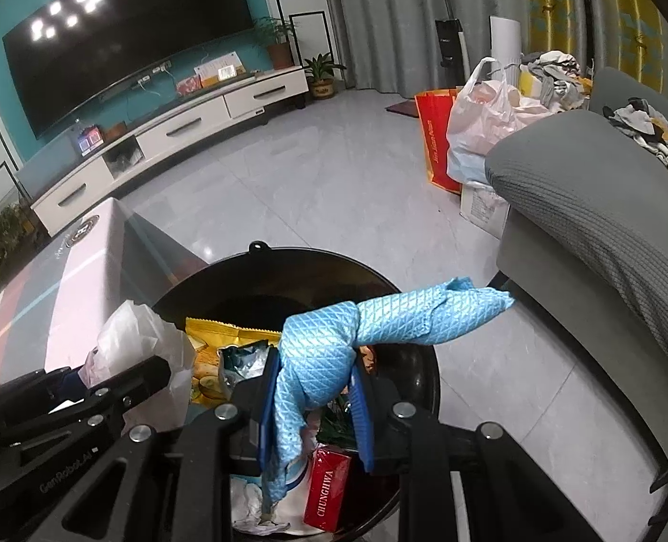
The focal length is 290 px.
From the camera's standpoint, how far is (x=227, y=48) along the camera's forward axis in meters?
1.537

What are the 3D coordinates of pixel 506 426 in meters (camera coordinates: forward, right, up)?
(0.450, 0.351, -0.305)

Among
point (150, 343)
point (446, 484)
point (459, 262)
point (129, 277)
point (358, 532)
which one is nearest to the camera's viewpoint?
point (446, 484)

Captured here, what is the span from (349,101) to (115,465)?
233.0cm

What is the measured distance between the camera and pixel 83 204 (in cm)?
130.0

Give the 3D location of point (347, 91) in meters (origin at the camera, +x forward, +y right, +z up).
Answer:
(2.200, 0.133, 1.564)

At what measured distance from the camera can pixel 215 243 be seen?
975mm

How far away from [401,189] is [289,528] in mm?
1039

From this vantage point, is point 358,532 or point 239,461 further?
point 358,532

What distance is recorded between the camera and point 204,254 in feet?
3.095

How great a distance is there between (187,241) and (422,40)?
6.186ft

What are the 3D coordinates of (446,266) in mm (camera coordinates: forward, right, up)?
(751, 302, 13)

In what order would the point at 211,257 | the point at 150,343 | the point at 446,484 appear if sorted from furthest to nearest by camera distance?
the point at 211,257
the point at 150,343
the point at 446,484

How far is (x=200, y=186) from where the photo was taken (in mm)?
1325

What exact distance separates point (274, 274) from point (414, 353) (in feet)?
0.425

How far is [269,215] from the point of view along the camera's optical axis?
103.6cm

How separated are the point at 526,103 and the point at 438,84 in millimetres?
1314

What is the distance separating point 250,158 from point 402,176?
829 millimetres

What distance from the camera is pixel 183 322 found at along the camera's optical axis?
0.232 meters

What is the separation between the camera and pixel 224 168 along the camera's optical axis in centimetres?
141.1

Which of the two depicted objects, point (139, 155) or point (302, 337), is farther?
point (139, 155)

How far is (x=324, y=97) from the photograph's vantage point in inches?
80.74

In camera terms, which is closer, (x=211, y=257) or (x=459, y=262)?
(x=459, y=262)
